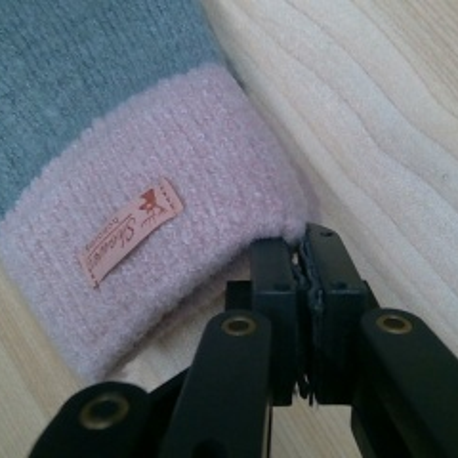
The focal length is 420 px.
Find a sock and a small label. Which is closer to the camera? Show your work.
Sock: at (56, 102), depth ≈ 14.3 cm
Small label: at (145, 214), depth ≈ 11.9 cm
Compare the depths: 11.9 < 14.3
Answer: small label
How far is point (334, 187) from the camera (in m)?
0.14
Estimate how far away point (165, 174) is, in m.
0.12
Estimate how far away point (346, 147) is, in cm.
14.6
